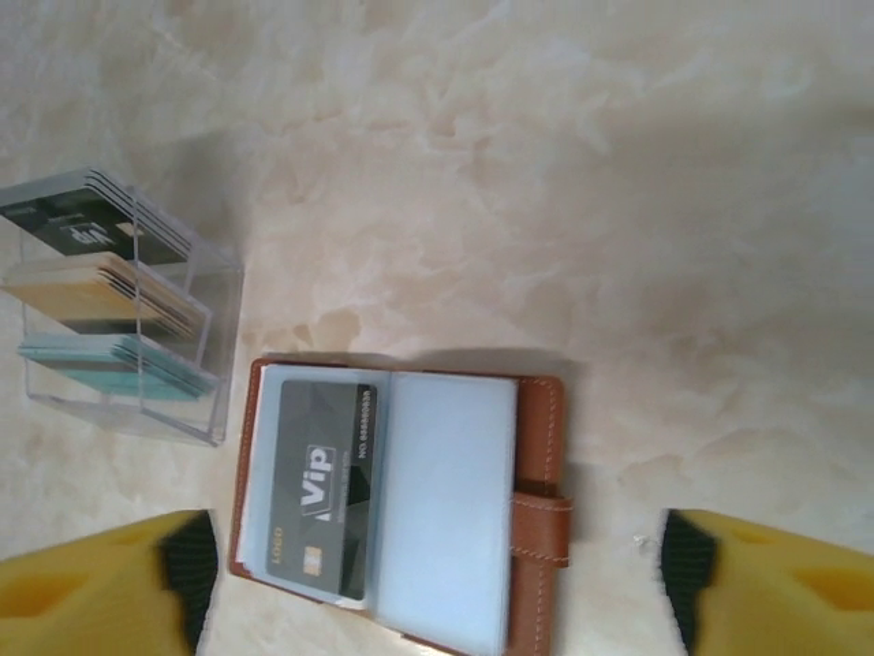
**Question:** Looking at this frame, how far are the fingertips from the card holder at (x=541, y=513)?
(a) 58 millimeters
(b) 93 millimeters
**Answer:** (b)

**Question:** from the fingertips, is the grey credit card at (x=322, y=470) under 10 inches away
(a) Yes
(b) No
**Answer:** (a)

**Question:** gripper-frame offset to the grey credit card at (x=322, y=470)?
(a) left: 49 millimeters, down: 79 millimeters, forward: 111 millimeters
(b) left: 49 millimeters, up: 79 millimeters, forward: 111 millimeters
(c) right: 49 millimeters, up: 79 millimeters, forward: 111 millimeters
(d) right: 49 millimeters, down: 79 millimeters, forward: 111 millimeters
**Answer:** (a)

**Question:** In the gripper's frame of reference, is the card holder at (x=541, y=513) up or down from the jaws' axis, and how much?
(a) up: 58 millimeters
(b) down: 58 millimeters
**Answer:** (b)

